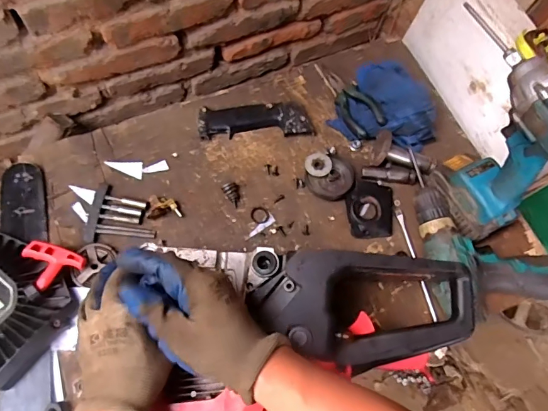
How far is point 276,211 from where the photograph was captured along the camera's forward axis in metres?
0.618

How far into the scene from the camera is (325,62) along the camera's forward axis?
0.744m

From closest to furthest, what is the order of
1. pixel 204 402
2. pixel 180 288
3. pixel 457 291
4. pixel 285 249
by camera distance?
1. pixel 180 288
2. pixel 204 402
3. pixel 457 291
4. pixel 285 249

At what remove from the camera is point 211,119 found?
65.3 centimetres

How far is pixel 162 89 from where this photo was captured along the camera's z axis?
88.0 cm

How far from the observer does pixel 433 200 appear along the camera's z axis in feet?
1.955

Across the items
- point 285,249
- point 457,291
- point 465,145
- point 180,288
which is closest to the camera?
point 180,288

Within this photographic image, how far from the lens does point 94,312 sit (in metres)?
0.393

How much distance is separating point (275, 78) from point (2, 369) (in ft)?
1.890

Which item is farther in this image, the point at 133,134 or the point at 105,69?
the point at 105,69

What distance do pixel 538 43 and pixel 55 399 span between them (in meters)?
0.806

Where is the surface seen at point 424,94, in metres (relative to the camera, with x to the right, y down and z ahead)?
(0.227, -0.169, 0.664)

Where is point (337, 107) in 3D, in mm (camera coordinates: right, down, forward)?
(101, -158, 693)

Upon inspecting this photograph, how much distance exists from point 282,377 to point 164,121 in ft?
1.526

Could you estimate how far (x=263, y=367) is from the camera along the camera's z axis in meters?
0.329

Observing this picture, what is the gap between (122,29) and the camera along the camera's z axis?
701 millimetres

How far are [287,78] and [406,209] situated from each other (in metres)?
0.293

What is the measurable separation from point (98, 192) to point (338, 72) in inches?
17.27

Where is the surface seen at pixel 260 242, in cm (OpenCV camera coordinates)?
(-2.1, 5.3, 60.6)

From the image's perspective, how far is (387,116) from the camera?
65.8cm

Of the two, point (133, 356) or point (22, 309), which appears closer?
point (133, 356)

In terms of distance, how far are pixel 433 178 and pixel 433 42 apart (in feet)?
0.977

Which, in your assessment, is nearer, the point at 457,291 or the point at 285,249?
the point at 457,291
